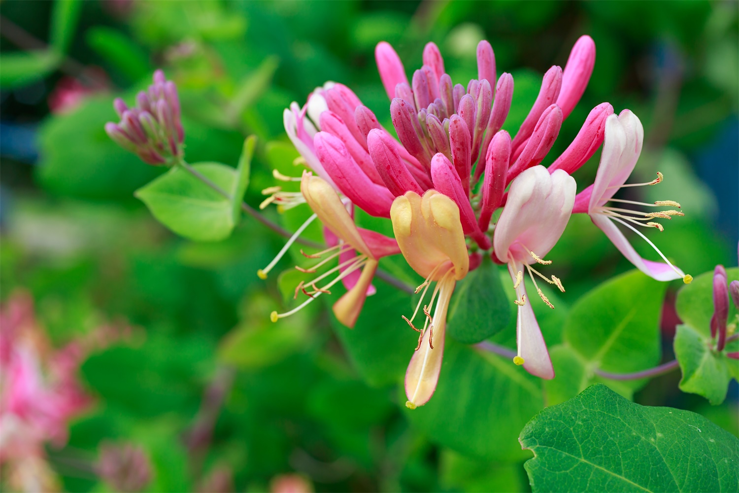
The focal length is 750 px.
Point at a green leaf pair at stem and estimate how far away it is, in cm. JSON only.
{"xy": [200, 198], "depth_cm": 14.6}
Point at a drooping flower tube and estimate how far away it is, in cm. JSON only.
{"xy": [433, 264], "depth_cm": 10.8}
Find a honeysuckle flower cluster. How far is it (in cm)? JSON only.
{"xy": [456, 189], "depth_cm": 10.4}
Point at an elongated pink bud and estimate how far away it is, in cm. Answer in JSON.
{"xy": [497, 115], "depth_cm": 11.5}
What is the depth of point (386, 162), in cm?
10.5
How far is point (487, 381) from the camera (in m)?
0.14
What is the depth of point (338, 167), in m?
0.11
